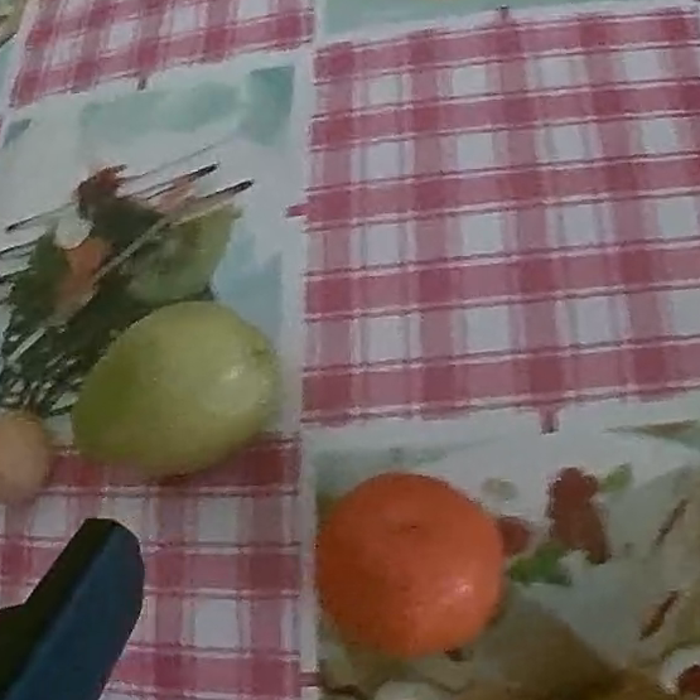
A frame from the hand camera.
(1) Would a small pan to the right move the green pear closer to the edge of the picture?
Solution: Yes
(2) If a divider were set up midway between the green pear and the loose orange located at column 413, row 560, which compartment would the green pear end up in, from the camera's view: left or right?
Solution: Left
